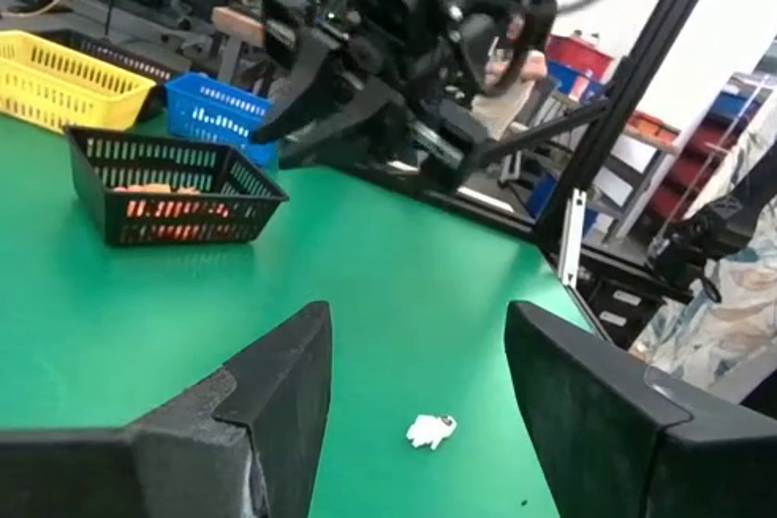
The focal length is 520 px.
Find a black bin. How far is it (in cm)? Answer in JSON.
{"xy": [179, 203], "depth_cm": 40.5}
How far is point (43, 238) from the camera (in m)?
0.371
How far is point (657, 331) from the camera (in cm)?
223.6
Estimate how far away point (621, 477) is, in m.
0.065
